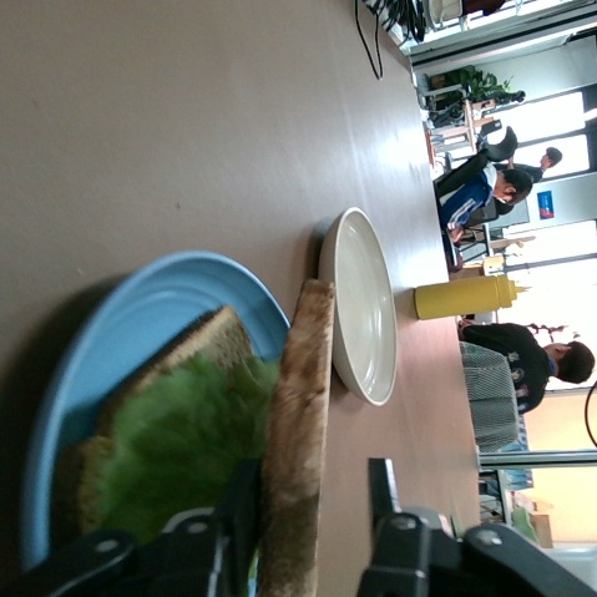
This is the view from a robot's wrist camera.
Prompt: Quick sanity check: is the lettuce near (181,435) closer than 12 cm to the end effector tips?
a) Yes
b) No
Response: a)

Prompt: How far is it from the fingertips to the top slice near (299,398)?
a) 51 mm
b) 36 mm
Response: b)

